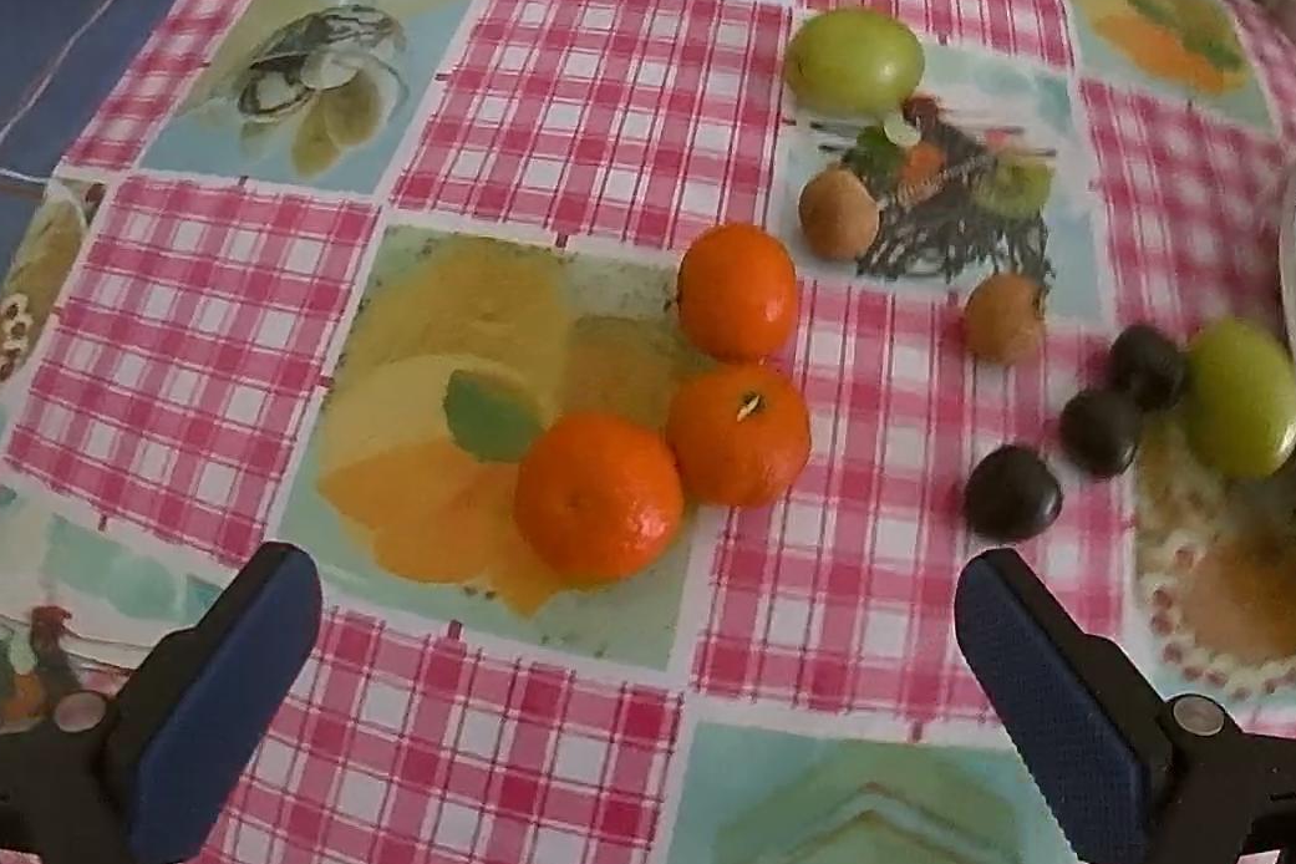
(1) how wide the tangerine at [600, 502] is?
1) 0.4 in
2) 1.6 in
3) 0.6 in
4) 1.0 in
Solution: 2
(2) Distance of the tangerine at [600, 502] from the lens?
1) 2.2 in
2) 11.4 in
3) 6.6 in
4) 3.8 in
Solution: 3
